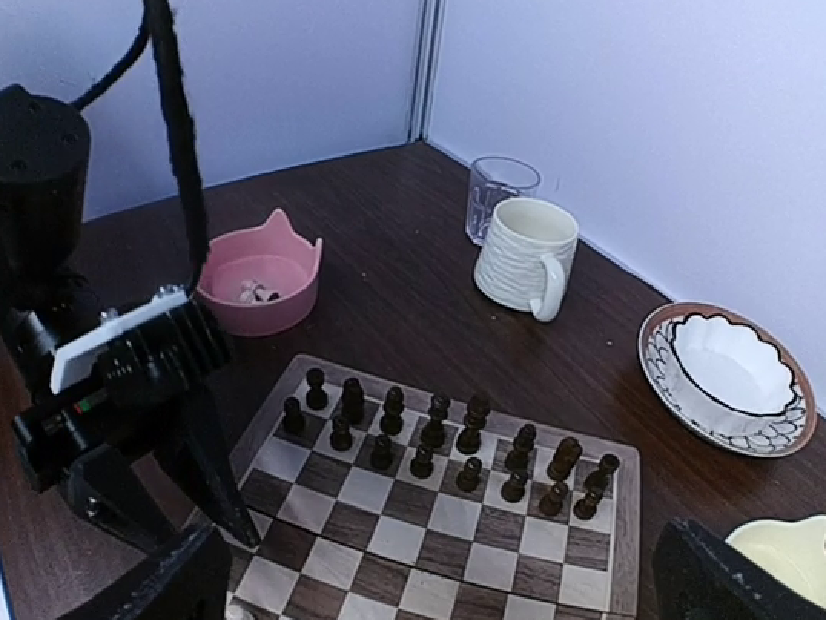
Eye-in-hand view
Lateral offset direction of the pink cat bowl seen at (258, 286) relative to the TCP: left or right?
left
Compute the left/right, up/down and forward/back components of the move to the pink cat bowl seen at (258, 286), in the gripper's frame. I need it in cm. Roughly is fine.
18 cm left, then 12 cm down, then 39 cm forward
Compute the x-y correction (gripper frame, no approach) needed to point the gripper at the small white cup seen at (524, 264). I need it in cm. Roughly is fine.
8 cm right, then 10 cm down
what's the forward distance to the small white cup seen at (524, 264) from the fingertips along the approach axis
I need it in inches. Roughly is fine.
16 in
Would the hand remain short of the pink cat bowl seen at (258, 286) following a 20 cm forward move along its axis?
yes
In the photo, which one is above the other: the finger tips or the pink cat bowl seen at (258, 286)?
the pink cat bowl seen at (258, 286)
